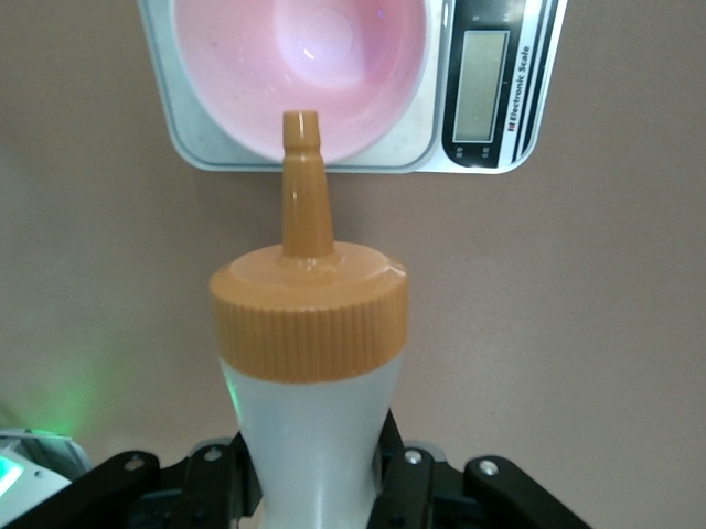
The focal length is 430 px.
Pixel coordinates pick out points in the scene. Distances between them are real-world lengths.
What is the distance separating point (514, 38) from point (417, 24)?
0.321 feet

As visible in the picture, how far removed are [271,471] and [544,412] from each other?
1.102 ft

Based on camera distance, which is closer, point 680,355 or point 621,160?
point 621,160

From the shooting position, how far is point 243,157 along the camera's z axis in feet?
0.787

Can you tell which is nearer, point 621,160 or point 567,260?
point 621,160

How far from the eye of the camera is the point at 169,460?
474 mm

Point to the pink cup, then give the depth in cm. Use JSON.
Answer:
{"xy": [330, 55], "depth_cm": 20.2}

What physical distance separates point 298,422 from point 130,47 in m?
0.251

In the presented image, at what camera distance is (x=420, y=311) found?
1.079ft

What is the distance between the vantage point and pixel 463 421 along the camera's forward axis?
1.282 ft

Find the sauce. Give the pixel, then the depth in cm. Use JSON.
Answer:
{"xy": [312, 435], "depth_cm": 9.9}

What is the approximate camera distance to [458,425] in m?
0.395

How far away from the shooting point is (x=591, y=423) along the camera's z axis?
377 mm

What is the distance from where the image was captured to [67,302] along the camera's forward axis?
0.359 m

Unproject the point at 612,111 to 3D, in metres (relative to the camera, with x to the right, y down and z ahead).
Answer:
(0.146, -0.088, 0.240)

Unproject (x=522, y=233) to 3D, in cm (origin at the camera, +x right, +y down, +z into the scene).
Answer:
(11.2, -2.2, 28.5)

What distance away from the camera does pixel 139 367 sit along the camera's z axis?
39.5cm

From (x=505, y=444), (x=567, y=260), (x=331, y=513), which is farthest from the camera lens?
(x=505, y=444)

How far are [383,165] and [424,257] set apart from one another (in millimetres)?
90
